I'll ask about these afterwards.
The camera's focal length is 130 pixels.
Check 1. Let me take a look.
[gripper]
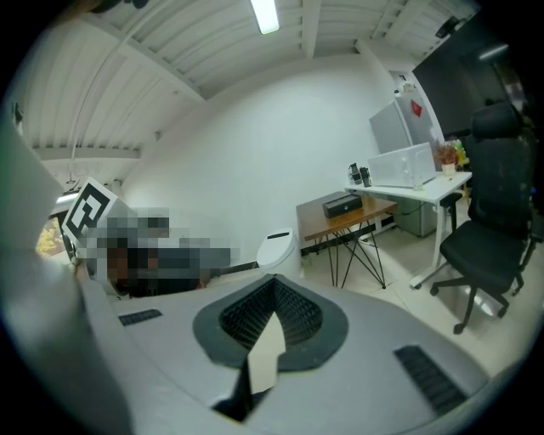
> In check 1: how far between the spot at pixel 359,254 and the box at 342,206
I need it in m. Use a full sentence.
Measured in 3D, the distance from the spot at pixel 359,254 to the box at 342,206 is 0.93 metres.
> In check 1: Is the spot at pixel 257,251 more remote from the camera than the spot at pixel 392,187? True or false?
true
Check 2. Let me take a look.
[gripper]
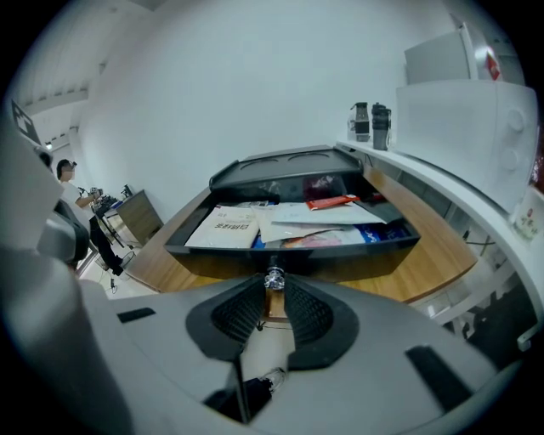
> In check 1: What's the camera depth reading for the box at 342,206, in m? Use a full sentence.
The camera is separated from the box at 342,206 by 0.76 metres.
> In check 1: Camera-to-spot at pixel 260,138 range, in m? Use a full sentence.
The image puts the spot at pixel 260,138 at a depth of 1.48 metres.
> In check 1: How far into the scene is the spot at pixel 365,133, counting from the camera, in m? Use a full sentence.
Judging by eye, the spot at pixel 365,133 is 1.28 metres from the camera.
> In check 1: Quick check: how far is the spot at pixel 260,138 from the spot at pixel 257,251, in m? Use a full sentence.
Going straight from the spot at pixel 260,138 to the spot at pixel 257,251 covers 1.55 metres.
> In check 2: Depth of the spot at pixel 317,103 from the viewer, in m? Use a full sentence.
Judging by eye, the spot at pixel 317,103 is 0.67 metres from the camera.
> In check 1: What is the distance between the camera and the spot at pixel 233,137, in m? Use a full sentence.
Relative to the camera, the spot at pixel 233,137 sits at a depth of 1.52 metres.
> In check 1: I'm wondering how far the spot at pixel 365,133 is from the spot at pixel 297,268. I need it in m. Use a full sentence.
The estimated distance from the spot at pixel 365,133 to the spot at pixel 297,268 is 1.86 metres.
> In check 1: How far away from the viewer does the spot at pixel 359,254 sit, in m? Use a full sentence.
The estimated depth of the spot at pixel 359,254 from the camera is 1.29 metres.
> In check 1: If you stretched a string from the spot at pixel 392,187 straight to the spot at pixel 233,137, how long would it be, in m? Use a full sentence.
Measured in 3D, the distance from the spot at pixel 392,187 to the spot at pixel 233,137 is 1.82 metres.
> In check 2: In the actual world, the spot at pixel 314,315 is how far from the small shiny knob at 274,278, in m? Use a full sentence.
Going straight from the spot at pixel 314,315 to the small shiny knob at 274,278 covers 0.04 metres.
